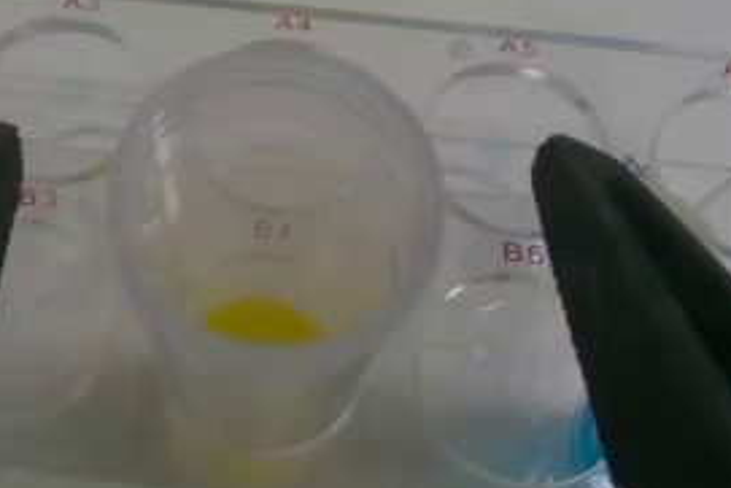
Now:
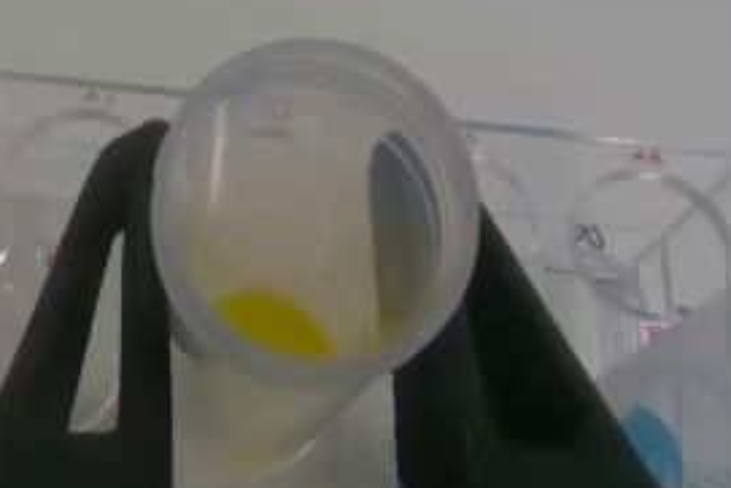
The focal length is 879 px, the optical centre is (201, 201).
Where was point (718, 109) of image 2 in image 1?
out of view
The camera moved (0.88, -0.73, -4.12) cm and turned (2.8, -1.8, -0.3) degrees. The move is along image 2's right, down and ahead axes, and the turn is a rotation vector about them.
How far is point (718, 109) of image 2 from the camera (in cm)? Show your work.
In image 1: out of view, so can't triangulate
Estimated depth ≈ 25.9 cm
